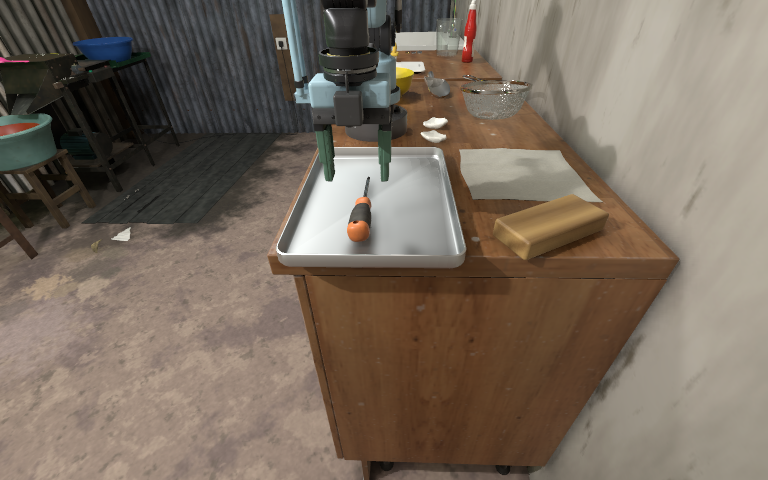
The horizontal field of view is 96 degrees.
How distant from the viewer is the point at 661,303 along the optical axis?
51.7 centimetres

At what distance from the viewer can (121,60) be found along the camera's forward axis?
2.485 metres

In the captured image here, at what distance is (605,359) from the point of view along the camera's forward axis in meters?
0.624

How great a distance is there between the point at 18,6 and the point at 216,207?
6.229 feet

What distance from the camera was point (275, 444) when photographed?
43.82 inches

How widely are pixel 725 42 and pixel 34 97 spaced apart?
3012 mm

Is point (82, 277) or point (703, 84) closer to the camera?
point (703, 84)

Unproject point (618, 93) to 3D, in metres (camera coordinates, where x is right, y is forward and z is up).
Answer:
(0.419, 0.622, 0.262)

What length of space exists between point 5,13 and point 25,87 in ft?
2.586

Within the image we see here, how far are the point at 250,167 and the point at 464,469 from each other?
246.5cm

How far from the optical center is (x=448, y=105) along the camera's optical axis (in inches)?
41.23

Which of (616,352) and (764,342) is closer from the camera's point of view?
(764,342)

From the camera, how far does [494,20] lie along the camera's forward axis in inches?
56.63

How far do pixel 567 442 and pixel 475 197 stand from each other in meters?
0.627

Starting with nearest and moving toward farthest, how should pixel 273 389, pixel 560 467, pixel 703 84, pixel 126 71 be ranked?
pixel 703 84 < pixel 560 467 < pixel 273 389 < pixel 126 71

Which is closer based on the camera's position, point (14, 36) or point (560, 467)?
point (560, 467)

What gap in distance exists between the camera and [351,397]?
2.417ft

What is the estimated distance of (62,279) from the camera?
1747 mm

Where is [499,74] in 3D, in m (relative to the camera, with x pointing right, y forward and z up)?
(0.447, 1.348, 0.641)

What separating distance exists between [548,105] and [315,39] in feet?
8.260

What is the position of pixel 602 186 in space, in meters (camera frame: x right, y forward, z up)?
(0.403, 0.642, 0.099)

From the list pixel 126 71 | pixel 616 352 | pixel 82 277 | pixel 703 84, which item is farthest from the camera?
pixel 126 71

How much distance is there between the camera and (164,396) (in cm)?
124.8
